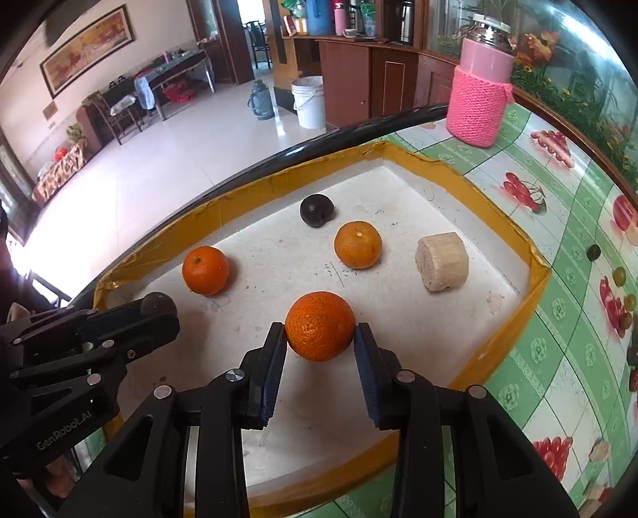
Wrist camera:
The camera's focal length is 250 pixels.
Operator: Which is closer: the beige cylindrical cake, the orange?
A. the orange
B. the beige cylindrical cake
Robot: A
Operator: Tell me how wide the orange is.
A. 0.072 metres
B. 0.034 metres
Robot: B
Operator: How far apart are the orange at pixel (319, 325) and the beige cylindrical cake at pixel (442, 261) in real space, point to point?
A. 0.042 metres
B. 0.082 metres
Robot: B
